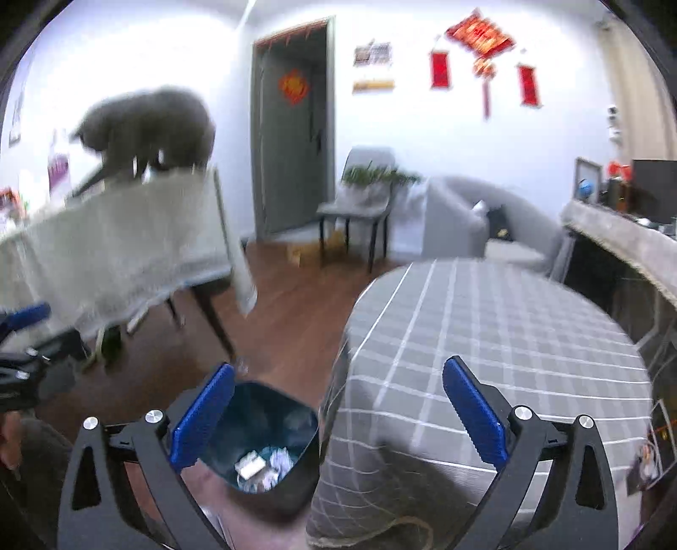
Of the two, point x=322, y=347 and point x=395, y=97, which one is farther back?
point x=395, y=97
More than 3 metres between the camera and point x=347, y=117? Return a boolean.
false
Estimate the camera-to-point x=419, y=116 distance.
approx. 1.42 metres
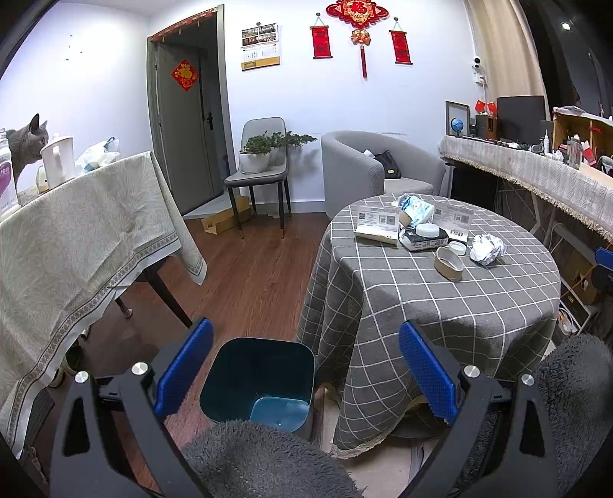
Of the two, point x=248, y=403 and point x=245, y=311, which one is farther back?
point x=245, y=311
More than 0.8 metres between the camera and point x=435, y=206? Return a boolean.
false
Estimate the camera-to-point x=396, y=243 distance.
approx. 0.36 metres
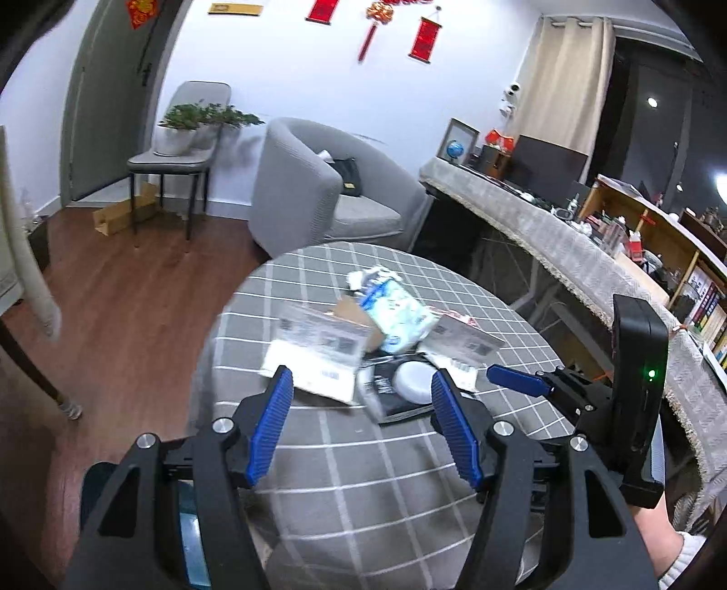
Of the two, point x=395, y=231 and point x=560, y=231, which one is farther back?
point x=395, y=231
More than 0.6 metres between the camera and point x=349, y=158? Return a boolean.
true
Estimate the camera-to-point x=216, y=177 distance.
approx. 1.39 metres
